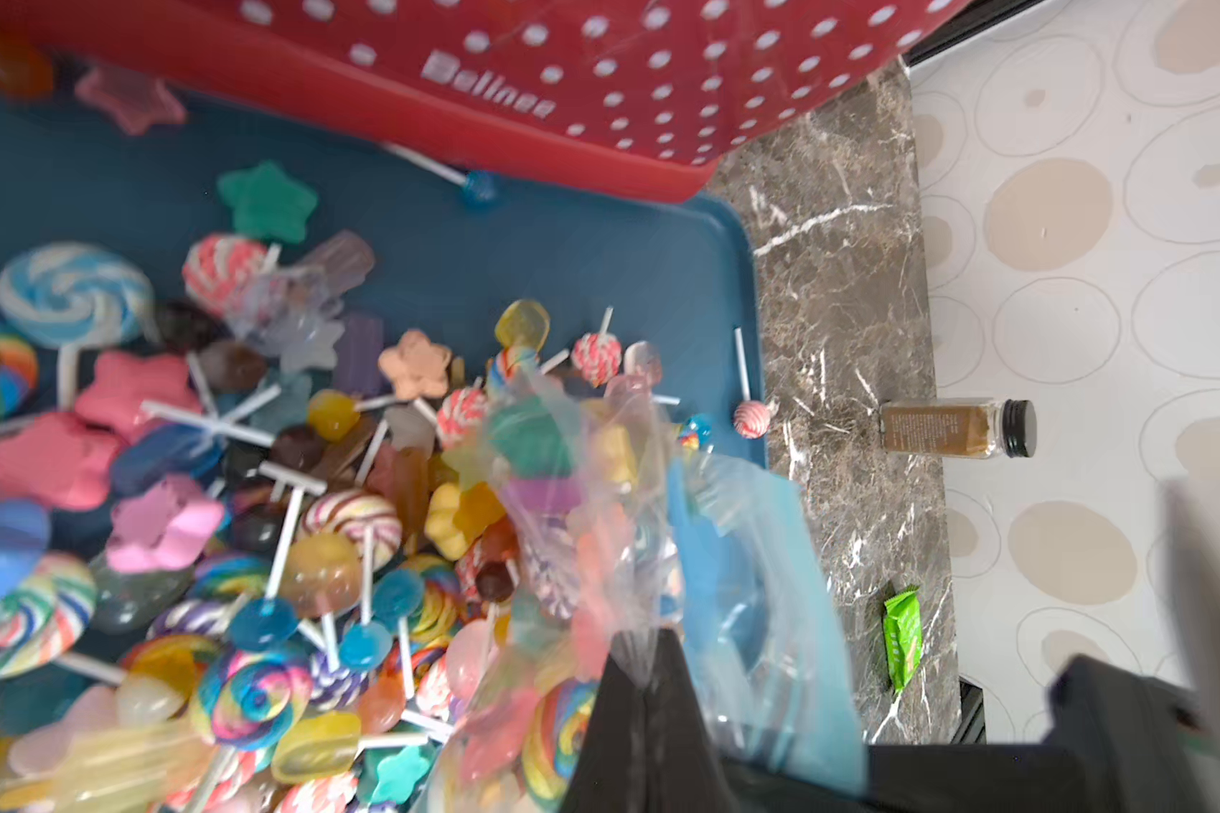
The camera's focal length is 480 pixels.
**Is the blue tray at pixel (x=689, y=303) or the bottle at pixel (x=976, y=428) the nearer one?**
The blue tray sits closer.

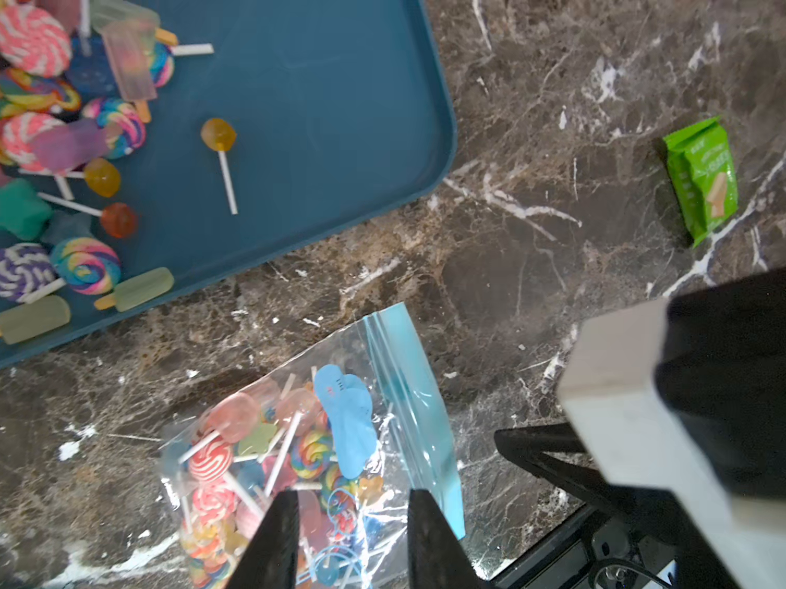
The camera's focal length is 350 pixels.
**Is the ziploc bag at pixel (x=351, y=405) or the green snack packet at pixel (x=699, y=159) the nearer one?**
The ziploc bag sits closer.

